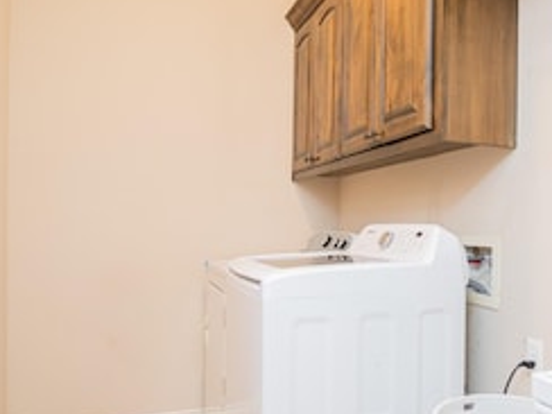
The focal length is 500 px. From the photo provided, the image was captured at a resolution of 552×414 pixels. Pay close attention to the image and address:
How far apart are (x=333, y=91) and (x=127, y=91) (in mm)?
1190

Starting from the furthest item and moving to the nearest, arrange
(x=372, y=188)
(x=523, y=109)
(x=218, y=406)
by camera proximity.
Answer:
(x=372, y=188)
(x=218, y=406)
(x=523, y=109)

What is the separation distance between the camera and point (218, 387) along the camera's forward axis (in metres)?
2.18

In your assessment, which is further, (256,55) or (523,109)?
(256,55)

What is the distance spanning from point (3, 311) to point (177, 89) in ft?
4.63

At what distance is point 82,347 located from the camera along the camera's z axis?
113 inches

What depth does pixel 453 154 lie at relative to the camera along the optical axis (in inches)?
75.4

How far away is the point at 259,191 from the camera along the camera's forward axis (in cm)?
308

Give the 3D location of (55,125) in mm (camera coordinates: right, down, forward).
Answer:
(-1055, -409, 2860)

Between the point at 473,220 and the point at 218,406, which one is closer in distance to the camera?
the point at 473,220

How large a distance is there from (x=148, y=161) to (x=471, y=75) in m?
1.92

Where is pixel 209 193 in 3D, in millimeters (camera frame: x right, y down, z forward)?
(-321, -72, 3017)

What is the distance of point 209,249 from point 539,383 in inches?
93.4

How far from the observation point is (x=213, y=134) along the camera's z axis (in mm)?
3022

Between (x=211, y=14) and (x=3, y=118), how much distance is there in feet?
3.87

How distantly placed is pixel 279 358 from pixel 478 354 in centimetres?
79

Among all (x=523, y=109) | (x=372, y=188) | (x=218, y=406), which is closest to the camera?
(x=523, y=109)

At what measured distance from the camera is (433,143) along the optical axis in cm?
162

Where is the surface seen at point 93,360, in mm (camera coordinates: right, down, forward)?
(-888, 813, 2864)

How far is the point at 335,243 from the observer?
2704 millimetres

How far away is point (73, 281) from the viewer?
2.86 metres

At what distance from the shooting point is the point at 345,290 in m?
1.46

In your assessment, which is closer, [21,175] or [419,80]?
[419,80]
